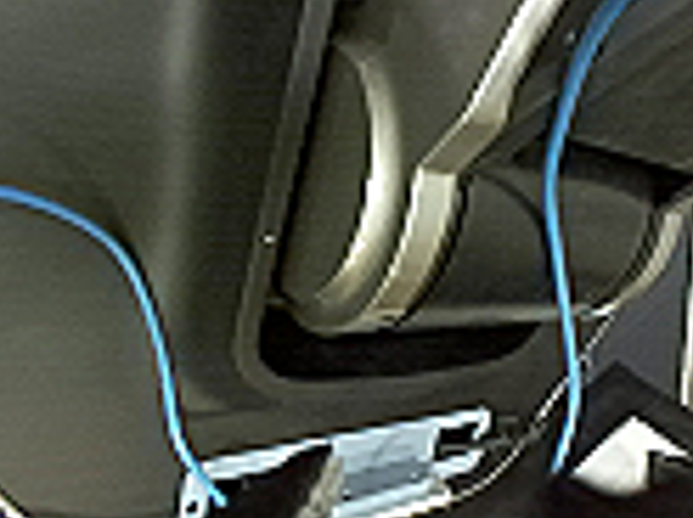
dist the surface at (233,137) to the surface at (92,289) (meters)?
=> 0.083 meters
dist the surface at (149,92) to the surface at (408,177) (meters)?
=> 0.107 meters
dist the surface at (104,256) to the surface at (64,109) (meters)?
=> 0.055 meters
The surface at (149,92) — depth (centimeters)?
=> 19.8 centimeters
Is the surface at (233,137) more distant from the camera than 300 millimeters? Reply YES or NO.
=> NO
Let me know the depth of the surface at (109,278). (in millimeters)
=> 211 millimeters
